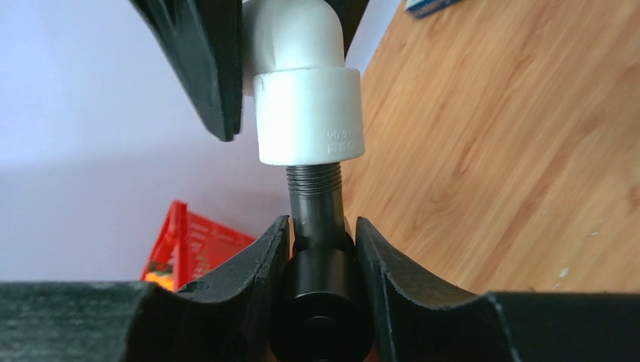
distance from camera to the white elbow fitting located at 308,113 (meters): 0.098
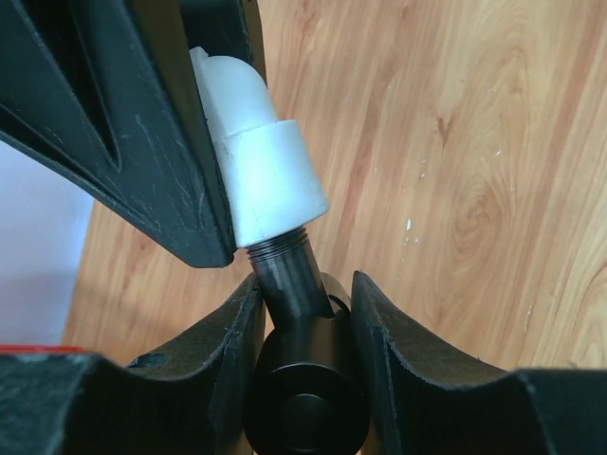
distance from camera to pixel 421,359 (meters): 0.073
